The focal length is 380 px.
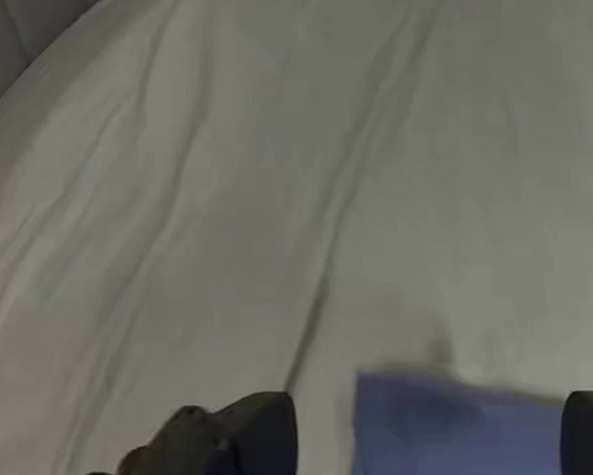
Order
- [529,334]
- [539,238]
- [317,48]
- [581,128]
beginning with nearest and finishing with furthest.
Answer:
1. [529,334]
2. [539,238]
3. [581,128]
4. [317,48]

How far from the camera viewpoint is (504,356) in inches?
6.04

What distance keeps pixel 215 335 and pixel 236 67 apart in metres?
0.23

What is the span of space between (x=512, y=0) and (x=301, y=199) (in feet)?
1.14

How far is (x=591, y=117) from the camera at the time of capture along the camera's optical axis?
0.712ft

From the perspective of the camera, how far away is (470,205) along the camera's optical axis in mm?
199

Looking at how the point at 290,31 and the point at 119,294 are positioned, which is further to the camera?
the point at 290,31

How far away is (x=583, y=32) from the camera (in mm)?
280

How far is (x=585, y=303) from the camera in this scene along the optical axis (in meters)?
0.15

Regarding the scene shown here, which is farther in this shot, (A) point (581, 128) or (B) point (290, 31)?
(B) point (290, 31)

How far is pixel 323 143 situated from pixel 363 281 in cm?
10.0

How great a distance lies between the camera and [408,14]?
0.32 metres

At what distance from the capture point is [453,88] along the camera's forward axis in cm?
25.4

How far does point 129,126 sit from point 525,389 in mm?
330

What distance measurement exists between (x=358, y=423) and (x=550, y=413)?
88 millimetres

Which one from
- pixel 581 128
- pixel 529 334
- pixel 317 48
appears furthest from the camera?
pixel 317 48

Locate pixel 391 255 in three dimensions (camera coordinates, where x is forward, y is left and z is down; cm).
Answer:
(19.4, -4.8, 0.9)

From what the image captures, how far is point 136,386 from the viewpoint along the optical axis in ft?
0.61

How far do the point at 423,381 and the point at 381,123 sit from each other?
16.7cm

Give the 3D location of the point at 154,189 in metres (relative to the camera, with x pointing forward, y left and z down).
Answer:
(0.254, 0.098, -0.031)

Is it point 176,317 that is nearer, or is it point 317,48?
point 176,317

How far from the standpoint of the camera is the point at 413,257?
0.19 metres

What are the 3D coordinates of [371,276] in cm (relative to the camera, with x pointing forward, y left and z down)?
(19.0, -3.7, 2.0)
